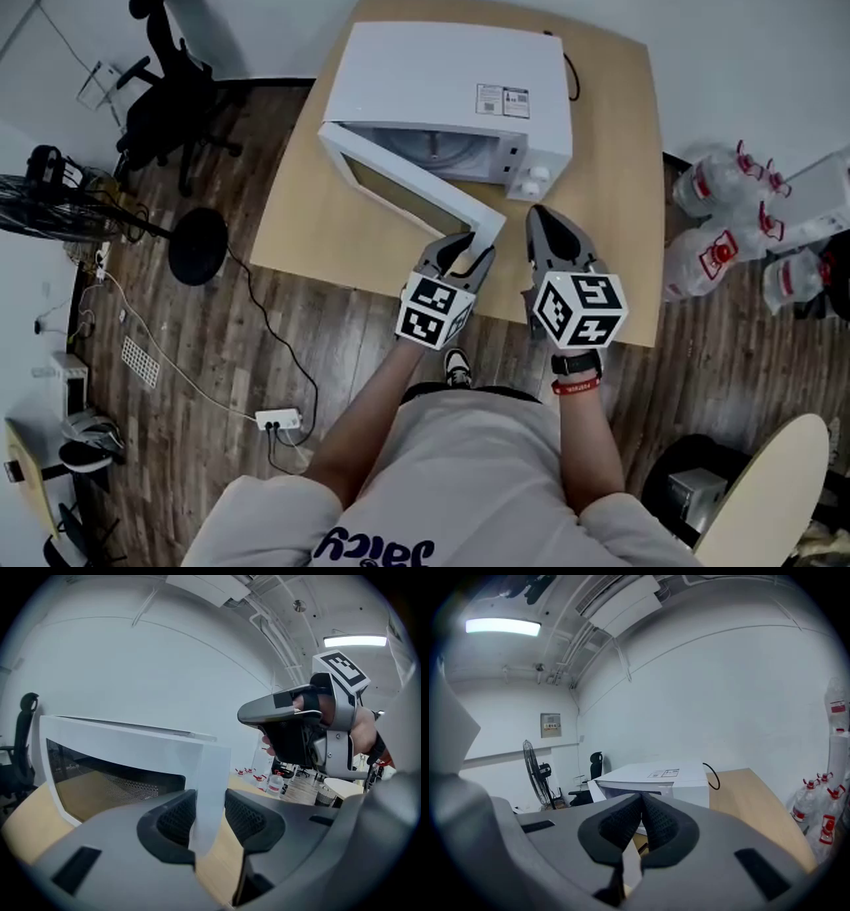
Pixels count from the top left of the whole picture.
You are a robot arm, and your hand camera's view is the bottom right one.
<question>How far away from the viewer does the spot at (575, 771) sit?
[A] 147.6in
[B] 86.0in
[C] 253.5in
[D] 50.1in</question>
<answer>[B]</answer>
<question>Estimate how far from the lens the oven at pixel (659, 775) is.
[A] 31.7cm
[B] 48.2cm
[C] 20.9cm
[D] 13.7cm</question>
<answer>[A]</answer>
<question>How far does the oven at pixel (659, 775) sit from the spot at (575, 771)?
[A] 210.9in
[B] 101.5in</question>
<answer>[B]</answer>
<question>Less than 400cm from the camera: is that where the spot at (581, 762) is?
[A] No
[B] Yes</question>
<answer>[B]</answer>
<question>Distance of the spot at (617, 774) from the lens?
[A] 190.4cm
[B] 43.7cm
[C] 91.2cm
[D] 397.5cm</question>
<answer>[B]</answer>
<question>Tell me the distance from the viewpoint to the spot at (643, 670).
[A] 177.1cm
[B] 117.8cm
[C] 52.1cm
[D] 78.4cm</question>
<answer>[B]</answer>
